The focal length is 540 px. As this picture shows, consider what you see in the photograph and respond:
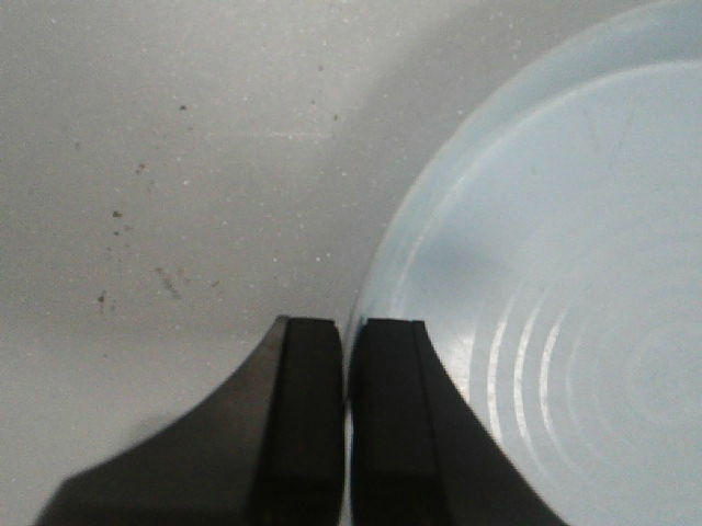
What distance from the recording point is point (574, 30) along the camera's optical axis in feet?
0.424

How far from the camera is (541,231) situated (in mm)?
134

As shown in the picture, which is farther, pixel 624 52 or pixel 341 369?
pixel 624 52

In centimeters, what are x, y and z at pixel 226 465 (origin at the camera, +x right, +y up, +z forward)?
(-1.5, -2.8, 6.7)

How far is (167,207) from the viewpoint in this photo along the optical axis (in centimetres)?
12.7

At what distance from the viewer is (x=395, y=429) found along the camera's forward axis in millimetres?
80

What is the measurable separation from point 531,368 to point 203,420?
0.091 metres

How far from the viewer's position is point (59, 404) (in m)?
0.131

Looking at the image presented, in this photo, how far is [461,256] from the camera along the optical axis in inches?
5.26

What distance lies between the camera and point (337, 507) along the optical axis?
0.072 meters

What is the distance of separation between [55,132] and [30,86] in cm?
1.1

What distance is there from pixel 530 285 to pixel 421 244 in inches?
1.15

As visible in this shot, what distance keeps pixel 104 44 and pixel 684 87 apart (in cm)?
13.7

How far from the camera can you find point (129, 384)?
5.19 inches

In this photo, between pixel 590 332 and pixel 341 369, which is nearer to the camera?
pixel 341 369

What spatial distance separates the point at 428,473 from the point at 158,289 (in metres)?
0.083

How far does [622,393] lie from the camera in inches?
5.53

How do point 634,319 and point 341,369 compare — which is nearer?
point 341,369

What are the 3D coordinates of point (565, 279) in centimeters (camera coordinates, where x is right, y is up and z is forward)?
(5.3, -1.0, 13.5)

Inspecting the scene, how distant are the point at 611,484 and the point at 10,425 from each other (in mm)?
154

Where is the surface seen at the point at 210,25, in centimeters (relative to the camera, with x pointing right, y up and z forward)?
(-3.2, 4.8, 12.3)
